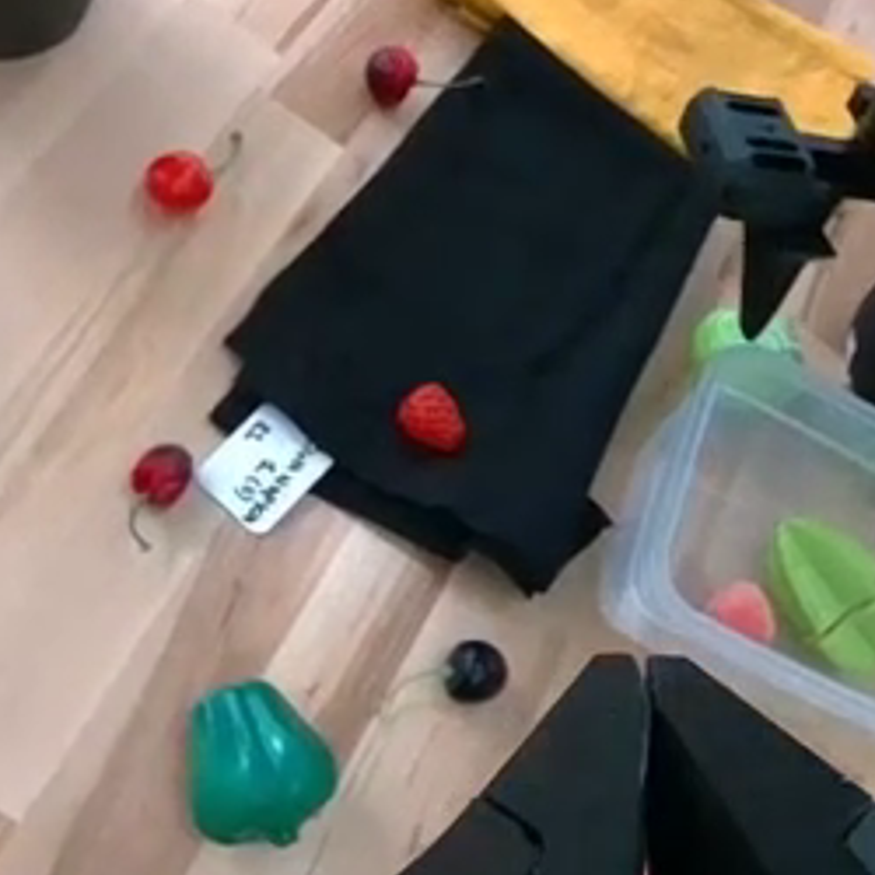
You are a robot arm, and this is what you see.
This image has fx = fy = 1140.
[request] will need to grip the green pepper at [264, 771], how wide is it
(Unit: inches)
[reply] 1.9 in
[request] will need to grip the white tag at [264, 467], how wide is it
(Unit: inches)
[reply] 1.6 in
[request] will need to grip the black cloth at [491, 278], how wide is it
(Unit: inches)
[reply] 5.8 in
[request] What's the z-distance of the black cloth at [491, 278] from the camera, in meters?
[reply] 0.499 m
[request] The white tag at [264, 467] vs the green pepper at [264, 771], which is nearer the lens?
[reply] the green pepper
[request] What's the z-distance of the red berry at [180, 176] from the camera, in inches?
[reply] 17.3 in
